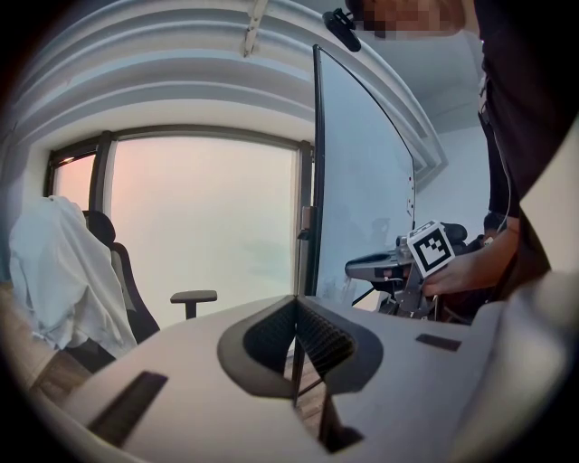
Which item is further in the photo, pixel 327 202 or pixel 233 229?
pixel 233 229

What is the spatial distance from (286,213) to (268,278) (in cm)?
58.9

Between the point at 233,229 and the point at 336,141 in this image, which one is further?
the point at 233,229

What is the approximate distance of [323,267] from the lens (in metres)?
0.31

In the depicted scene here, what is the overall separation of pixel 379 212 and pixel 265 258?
2.963 feet

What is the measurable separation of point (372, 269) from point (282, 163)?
1129mm

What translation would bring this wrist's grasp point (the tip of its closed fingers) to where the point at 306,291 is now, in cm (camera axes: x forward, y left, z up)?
(17.7, -2.5, -8.4)

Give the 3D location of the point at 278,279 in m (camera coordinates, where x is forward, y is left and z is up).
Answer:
(1.184, 0.120, -0.450)

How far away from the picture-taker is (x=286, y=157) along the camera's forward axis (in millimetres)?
1123

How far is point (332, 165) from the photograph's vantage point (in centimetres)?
29.5

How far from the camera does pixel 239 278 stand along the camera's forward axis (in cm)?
103.0

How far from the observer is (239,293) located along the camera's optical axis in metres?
1.04

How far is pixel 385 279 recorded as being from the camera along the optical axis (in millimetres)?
205

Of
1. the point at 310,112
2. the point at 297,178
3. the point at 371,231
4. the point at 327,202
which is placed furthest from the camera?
the point at 297,178

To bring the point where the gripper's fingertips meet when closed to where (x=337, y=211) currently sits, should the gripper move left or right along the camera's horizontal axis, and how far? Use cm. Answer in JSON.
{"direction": "right", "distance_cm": 10.4}

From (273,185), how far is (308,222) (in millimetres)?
918

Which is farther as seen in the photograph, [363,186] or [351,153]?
[363,186]

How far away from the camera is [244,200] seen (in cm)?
100.9

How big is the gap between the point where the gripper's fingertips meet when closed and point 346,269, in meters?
0.18

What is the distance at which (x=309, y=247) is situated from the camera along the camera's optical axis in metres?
0.28

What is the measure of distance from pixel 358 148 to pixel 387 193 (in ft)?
0.92

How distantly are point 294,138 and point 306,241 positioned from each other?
110.8 centimetres

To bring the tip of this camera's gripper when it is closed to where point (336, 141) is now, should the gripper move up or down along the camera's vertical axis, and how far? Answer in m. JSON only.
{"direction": "up", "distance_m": 0.274}

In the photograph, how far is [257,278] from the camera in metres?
1.10

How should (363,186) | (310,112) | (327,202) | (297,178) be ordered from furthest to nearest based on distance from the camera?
1. (297,178)
2. (310,112)
3. (363,186)
4. (327,202)

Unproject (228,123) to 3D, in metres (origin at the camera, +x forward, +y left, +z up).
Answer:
(0.781, 0.451, 0.765)

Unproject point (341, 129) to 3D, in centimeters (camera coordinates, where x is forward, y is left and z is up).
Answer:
(30.6, -13.4, 26.9)
